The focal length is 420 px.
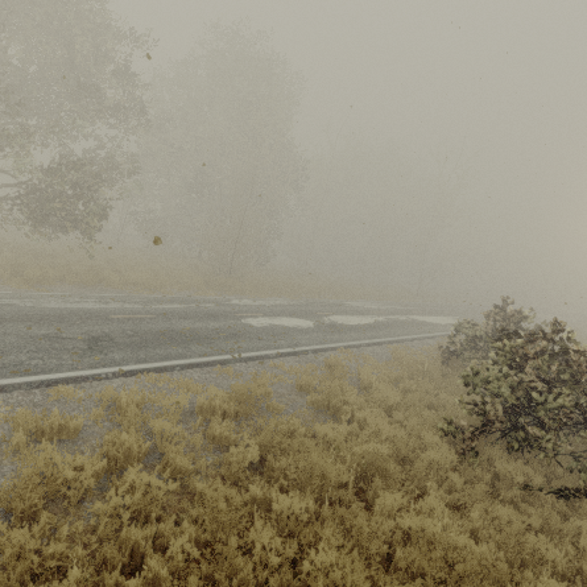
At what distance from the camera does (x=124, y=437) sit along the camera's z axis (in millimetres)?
5891

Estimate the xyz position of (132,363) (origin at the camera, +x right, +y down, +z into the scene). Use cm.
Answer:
(-360, 154, 924)

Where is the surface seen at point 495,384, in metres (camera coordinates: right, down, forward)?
(3.55, 1.59, 7.85)

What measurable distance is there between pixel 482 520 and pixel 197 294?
1593cm

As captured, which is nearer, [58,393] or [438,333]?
[58,393]

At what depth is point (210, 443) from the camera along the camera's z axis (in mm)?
6971

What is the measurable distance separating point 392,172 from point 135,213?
34.3 metres

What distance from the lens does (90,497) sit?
5147 mm

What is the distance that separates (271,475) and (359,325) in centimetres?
1327

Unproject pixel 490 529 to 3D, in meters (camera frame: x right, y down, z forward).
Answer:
(2.63, 3.17, 6.07)

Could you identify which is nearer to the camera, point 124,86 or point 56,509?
point 56,509

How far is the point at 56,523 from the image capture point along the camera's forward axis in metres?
4.68

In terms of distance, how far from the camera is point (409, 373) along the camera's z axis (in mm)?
12814

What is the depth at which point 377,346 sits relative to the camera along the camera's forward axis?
1664 cm

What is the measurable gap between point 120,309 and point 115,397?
639cm

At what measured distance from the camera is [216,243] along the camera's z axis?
25850mm

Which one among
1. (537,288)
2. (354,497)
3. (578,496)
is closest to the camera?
(354,497)

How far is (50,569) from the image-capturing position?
13.9ft

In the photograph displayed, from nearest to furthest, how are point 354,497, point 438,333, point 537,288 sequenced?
point 354,497 → point 438,333 → point 537,288

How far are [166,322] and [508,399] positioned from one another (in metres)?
9.24

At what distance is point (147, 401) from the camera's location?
7856 millimetres

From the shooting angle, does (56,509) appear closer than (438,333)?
Yes
